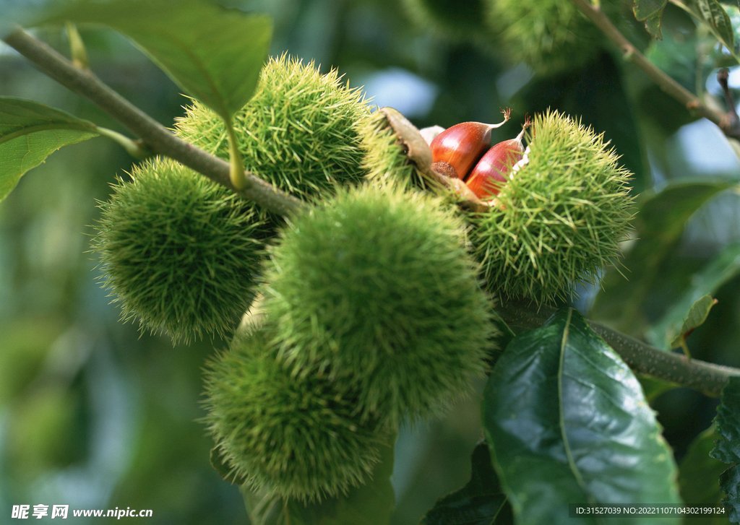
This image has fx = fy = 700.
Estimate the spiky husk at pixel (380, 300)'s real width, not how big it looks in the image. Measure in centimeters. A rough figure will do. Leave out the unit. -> 6
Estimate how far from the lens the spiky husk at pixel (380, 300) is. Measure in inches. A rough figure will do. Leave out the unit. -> 7
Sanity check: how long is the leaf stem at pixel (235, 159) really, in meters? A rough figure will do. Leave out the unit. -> 0.02
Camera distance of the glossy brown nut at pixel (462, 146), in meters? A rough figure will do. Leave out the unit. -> 0.25
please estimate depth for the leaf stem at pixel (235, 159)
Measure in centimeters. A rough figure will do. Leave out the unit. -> 21
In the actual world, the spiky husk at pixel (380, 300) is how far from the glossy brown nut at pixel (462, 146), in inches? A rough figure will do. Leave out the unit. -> 4
